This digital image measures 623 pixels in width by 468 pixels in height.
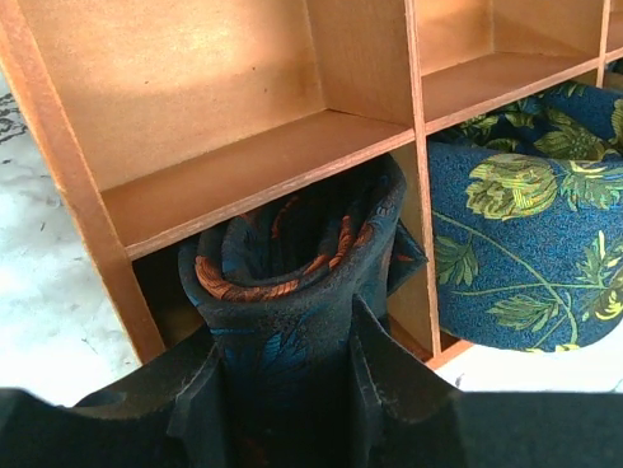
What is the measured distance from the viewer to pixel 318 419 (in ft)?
0.33

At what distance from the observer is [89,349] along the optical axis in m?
0.16

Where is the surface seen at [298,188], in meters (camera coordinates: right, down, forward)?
(-0.003, -0.011, 0.123)

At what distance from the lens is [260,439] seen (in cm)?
10.2

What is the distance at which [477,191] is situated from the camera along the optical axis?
13.8cm

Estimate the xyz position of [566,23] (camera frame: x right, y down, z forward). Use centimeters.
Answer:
(9.0, -7.4, 17.4)

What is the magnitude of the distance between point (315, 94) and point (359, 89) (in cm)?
2.3

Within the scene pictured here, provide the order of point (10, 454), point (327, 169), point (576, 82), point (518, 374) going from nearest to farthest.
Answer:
point (10, 454) < point (327, 169) < point (576, 82) < point (518, 374)

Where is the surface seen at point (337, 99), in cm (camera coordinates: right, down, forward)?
(0.8, -4.3, 16.2)

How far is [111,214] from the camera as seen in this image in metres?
0.12

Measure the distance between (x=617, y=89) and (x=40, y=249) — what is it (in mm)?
196

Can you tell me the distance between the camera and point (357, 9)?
0.14m

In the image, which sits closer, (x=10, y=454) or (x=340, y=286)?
(x=10, y=454)

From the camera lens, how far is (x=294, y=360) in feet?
0.31

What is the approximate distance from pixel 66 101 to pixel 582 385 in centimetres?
39.2

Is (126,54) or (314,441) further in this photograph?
(126,54)

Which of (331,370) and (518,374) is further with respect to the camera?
(518,374)

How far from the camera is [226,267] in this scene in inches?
4.09

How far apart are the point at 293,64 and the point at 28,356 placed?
12.2 cm

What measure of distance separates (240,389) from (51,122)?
61 millimetres

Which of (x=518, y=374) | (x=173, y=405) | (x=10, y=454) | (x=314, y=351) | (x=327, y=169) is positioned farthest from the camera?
(x=518, y=374)

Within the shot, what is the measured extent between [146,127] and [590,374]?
1.222 feet

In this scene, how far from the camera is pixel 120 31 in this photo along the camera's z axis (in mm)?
134
